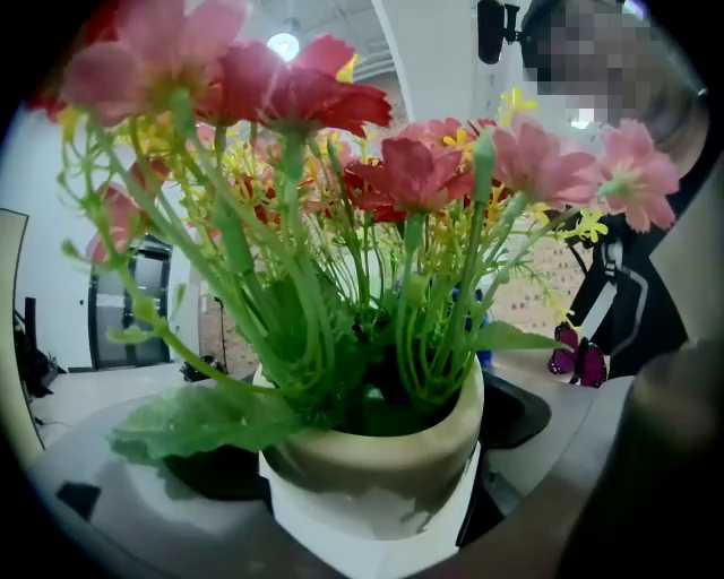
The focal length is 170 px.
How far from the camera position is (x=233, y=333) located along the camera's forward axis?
7.363 ft

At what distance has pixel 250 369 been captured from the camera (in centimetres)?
205.7

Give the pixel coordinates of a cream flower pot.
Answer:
[379,476]
